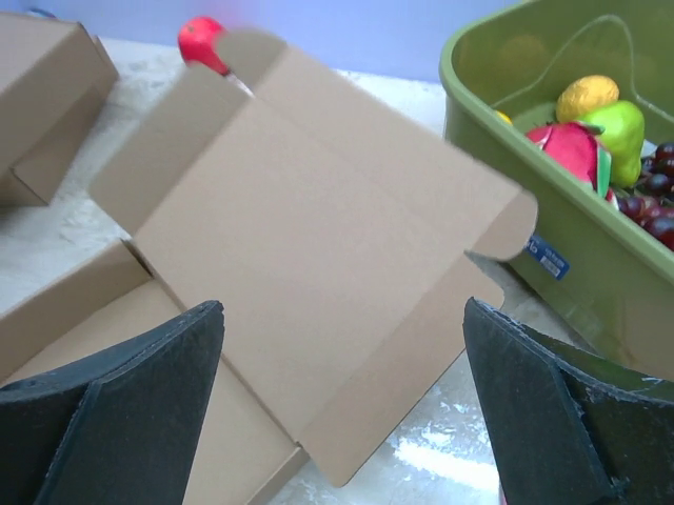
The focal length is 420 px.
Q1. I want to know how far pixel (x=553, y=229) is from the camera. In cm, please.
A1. Maybe 31.0cm.

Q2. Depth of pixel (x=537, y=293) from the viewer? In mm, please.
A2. About 408mm.

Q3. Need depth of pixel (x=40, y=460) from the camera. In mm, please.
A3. Looks like 61mm.

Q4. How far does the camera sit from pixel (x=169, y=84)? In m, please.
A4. Somewhere near 0.615m.

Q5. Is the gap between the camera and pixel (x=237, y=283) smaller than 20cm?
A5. Nope

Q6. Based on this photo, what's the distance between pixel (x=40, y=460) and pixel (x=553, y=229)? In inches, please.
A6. ~12.8in

